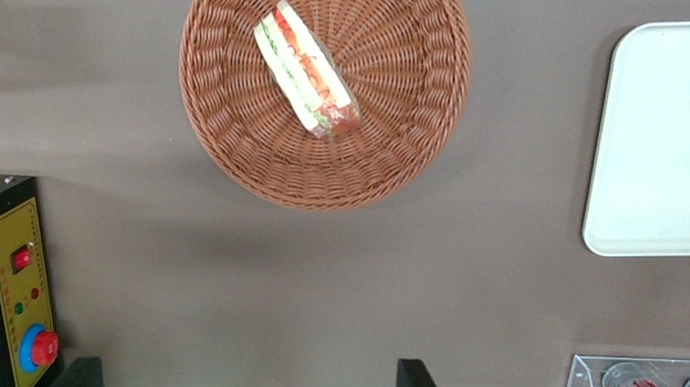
need width of the sandwich
A rough figure will do. Somewhere near 5 centimetres.
What's the depth to the round reddish-brown wicker basket? A rough figure will do. The round reddish-brown wicker basket sits about 52 centimetres away.
Which of these two is further from the camera: the sandwich, the cream tray? That would be the cream tray.
What's the depth to the red button? A rough figure will do. Depth: 58 centimetres.
